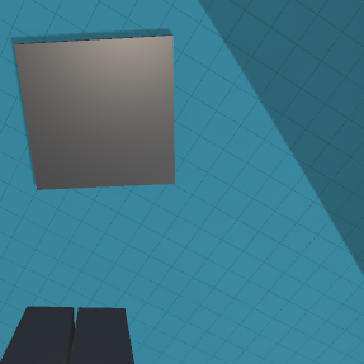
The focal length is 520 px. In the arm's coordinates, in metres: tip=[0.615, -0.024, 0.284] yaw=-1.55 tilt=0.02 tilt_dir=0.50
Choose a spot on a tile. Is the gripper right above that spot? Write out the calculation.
Tile: at (99, 110)
Spot straight below the gripper: (115, 100)
Gap right in the image ≈ -0.008 m
Gap up in the image ≈ -0.006 m
Image right, in the arm's axes = (cos(yaw), sin(yaw)) = (cos(-1.55), sin(-1.55)) = (0.021, -1.000)
Image up, in the arm's axes = (-sin(yaw), cos(yaw)) = (1.000, 0.021)
Move = gap right × image right + gap up × image up = -0.008 × (0.021, -1.000) + (-0.006) × (1.000, 0.021) = (-0.006, 0.008) m
Goal = tip + move = (0.615, -0.024) + (-0.006, 0.008) = (0.609, -0.016) m
Distance to move = √((-0.006)² + 0.008²) = 0.010 m
Lined up (within 0.02 m)? 0.010 < 0.02, so yes
